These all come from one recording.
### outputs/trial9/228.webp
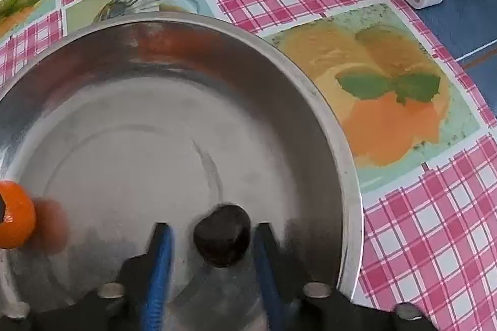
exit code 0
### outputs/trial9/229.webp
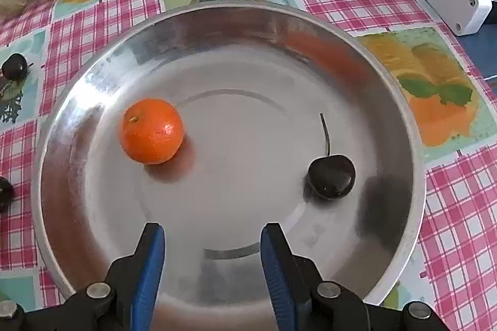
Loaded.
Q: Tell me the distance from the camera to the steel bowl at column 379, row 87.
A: 171 millimetres
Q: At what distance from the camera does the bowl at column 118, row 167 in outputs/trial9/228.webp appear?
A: 175 millimetres
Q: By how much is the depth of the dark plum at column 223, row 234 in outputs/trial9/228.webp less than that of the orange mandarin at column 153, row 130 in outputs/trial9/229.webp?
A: 52 millimetres
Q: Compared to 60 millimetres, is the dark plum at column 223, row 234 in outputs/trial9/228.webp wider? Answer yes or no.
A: No
